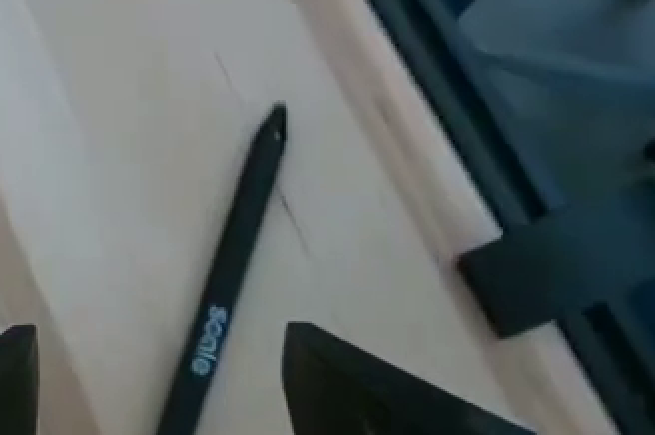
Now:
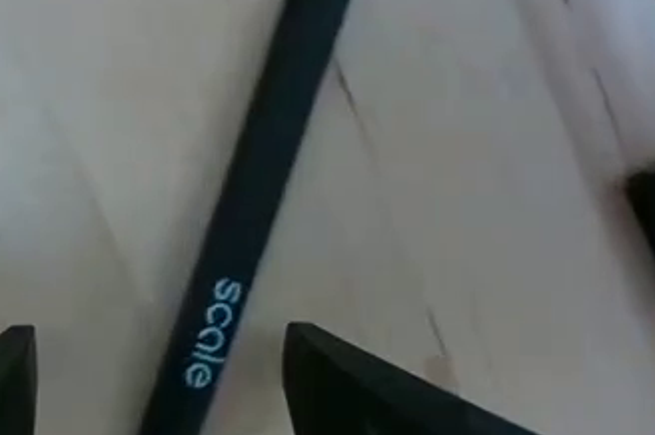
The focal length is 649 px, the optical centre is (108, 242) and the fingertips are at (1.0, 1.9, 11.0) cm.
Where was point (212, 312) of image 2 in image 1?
[208, 326]
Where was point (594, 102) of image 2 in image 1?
[432, 218]
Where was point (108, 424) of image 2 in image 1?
[143, 402]
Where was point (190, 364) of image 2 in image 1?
[194, 358]
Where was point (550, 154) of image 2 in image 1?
[409, 246]
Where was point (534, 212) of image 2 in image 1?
[404, 280]
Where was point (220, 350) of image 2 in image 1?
[215, 351]
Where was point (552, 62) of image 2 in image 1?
[404, 194]
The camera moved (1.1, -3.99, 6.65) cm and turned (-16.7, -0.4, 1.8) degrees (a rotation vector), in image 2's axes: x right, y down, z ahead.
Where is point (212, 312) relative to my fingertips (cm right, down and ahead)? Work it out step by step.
Match in image 1: (208, 326)
Lens distortion: small
With the camera's turn undone = (208, 326) rotated by (16.7, 0.4, -1.8) degrees = (213, 132)
Disparity in y = 132 - 312 = -180 px
Pixels from centre = 132 - 242 = -110 px
Depth = (focal length * move down - pixels from centre * move ahead) / disparity = (649 * (-3.99) - (-110) * 6.65) / (-180) = (-2589.51 - (-731.5)) / (-180) = -1858.01 / (-180) = 10.3 cm
Right of the camera = (x - centre x) * depth / focal length = (212 - 108) * 10.3 / 649 = 1.7 cm
Down from the camera = (y - centre y) * depth / focal length = (312 - 242) * 10.3 / 649 = 1.1 cm
From the fingertips = (right, down, depth) - fingertips = (1.7, 1.1, 10.3) - (1.0, 1.9, 11.0) = (0.7, -0.8, -0.7) cm
Is that point where the fingertips would close? yes
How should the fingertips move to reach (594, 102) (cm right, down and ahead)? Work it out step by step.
Match in image 1: (432, 218)
Lens distortion: small
With the camera's turn undone = (432, 218) rotated by (16.7, 0.4, -1.8) degrees = (453, 9)
Disparity in x = 453 - 594 = -141 px
Pixels from centre = 453 - 108 = 345 px
Depth = (focal length * move right - pixels from centre * move ahead) / disparity = (649 * 1.1 - 345 * 6.65) / (-141) = (713.9 - 2294.25) / (-141) = -1580.35 / (-141) = 11.2 cm
Right of the camera = (x - centre x) * depth / focal length = (594 - 108) * 11.2 / 649 = 8.4 cm
Down from the camera = (y - centre y) * depth / focal length = (102 - 242) * 11.2 / 649 = -2.4 cm
From the fingertips = (right, down, depth) - fingertips = (8.4, -2.4, 11.2) - (1.0, 1.9, 11.0) = (7.4, -4.3, 0.2) cm
Is that point where the fingertips would close? no
